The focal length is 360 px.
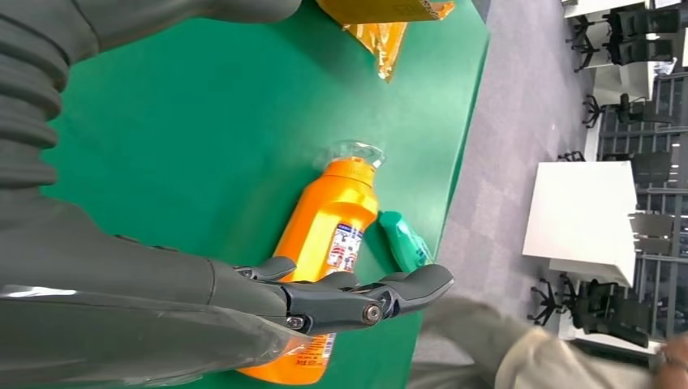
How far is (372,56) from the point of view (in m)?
0.489

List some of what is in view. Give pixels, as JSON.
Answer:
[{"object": "teal bottle", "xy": [404, 241]}]
